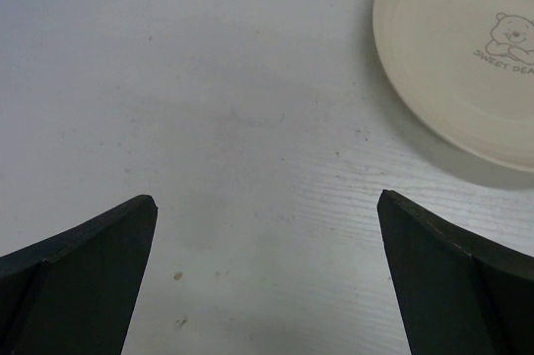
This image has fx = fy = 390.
<question>are your jaws left of the round cream plate at (485, 1)?</question>
<answer>yes</answer>
<question>What horizontal direction in the frame should the bear drawing be shifted so that it lines up with the gripper?</question>
<answer>left</answer>
